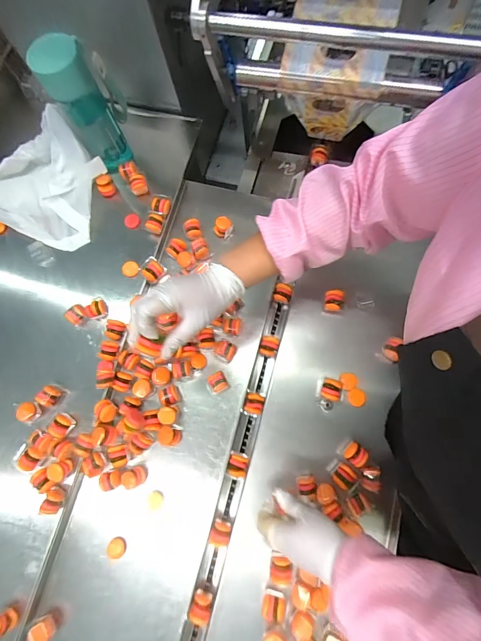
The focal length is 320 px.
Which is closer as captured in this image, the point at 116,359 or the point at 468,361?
the point at 468,361

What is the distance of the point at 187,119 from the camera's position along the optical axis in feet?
2.267

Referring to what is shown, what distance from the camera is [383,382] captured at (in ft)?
1.857

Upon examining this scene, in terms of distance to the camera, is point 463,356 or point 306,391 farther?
point 306,391

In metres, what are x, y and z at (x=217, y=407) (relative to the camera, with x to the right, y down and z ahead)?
(-0.039, 0.148, 0.552)

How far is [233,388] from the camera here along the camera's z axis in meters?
0.562

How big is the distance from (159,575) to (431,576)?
38.6 centimetres

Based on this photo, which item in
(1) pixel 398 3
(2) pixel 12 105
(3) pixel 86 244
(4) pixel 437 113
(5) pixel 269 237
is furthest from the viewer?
(2) pixel 12 105

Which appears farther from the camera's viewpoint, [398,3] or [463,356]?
[398,3]

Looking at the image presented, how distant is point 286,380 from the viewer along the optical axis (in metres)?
0.577

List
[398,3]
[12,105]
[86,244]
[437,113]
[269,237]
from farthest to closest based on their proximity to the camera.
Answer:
[12,105] → [86,244] → [398,3] → [269,237] → [437,113]

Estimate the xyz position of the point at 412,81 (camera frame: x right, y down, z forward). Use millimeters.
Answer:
(243, -337, 458)

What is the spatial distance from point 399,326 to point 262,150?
0.467m

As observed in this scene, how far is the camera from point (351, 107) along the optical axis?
1.672ft

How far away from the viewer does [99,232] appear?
641 mm

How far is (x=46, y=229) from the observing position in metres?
0.622

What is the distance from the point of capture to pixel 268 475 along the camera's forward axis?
0.524m

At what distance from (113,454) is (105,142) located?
55.1 centimetres

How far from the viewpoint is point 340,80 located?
0.479 m

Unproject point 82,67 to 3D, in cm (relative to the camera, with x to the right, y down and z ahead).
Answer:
(-23.5, -37.6, 48.2)

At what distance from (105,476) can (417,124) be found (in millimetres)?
599

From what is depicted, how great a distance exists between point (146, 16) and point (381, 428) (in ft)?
2.739

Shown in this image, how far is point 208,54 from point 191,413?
546 mm
